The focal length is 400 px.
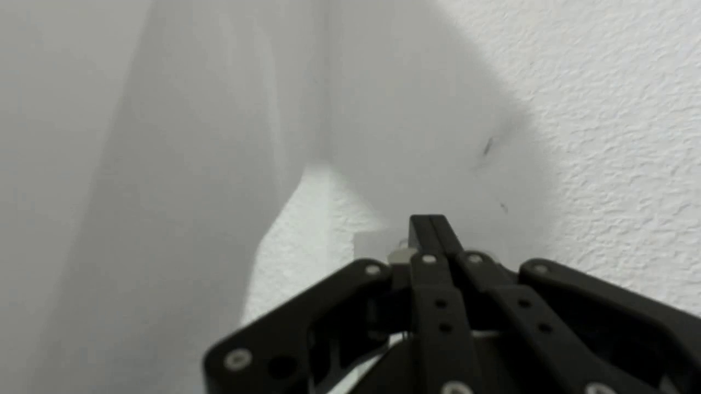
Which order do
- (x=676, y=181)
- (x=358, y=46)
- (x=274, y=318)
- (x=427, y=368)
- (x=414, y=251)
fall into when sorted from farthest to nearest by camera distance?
(x=358, y=46), (x=676, y=181), (x=414, y=251), (x=274, y=318), (x=427, y=368)

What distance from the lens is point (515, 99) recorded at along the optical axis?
217 millimetres

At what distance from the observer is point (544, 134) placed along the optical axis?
20.3 centimetres

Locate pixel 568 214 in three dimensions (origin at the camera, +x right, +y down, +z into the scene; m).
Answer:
(0.098, 0.007, 0.183)

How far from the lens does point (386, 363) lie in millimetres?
87

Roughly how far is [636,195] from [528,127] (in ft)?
0.190

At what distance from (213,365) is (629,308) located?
0.331ft

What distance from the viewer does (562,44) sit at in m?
0.222

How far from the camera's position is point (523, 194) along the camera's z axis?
0.193 m

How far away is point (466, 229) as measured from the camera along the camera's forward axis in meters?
0.194

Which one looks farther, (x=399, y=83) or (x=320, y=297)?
(x=399, y=83)

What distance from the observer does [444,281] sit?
0.372 feet

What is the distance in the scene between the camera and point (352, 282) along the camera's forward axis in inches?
4.43

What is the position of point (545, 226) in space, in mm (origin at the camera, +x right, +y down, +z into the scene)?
(87, 13, 184)

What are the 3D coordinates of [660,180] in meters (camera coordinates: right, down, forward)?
(0.135, -0.008, 0.177)

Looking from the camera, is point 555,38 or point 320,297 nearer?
point 320,297

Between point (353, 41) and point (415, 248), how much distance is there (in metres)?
0.180

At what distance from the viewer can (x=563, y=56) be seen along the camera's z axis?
0.219 meters

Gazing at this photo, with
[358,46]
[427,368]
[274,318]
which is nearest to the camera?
[427,368]

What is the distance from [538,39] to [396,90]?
8.4 centimetres

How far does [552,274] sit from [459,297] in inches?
1.41

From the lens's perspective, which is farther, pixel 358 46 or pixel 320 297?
pixel 358 46

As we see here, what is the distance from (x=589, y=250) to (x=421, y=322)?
120 mm
